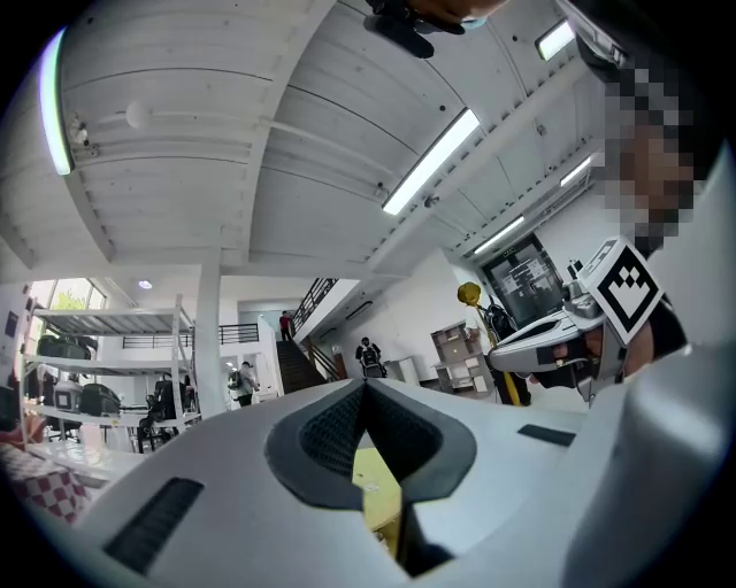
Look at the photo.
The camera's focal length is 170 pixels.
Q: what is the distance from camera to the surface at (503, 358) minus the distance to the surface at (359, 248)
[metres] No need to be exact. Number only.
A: -2.6
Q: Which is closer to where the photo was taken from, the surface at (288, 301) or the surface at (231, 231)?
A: surface at (231, 231)
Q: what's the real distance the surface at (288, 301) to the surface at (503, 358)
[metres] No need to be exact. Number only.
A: 8.6
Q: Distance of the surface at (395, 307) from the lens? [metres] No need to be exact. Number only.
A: 4.2
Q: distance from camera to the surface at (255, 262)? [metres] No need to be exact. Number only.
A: 2.0
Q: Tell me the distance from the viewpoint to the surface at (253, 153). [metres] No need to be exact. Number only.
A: 0.9
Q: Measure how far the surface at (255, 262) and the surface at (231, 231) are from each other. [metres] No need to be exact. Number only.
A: 0.5
